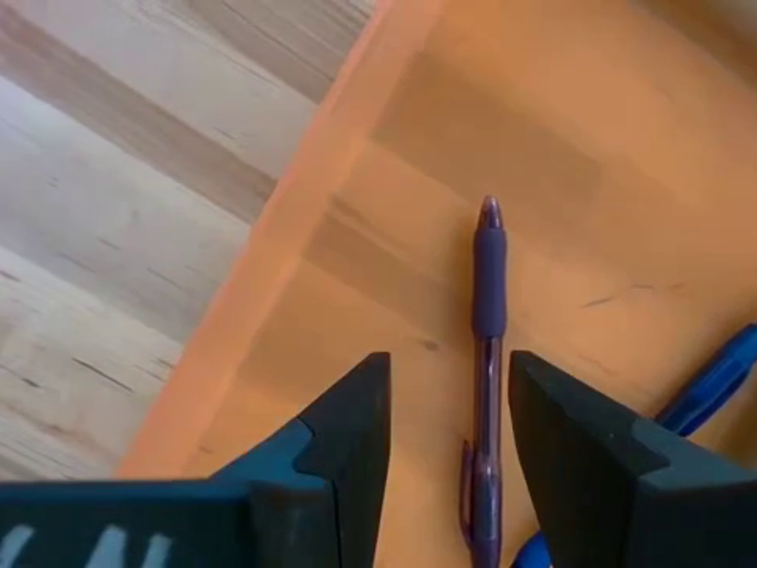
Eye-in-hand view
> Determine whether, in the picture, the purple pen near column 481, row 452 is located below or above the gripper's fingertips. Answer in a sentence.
In the picture, the purple pen near column 481, row 452 is below the gripper's fingertips.
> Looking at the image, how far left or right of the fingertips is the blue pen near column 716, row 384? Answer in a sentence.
Laterally, the blue pen near column 716, row 384 lies away from the gripper tips by 3.9 in right.
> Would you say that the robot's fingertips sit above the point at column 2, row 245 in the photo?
No.
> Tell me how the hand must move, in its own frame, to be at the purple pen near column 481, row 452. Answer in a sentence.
For the jaws to reach the purple pen near column 481, row 452, they need to travel 0.6 in right, 2.3 in down and 1.9 in forward.
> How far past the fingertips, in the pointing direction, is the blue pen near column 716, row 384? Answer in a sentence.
Only counting the approach direction, the blue pen near column 716, row 384 is forward of the fingertip plane by 2.4 in.
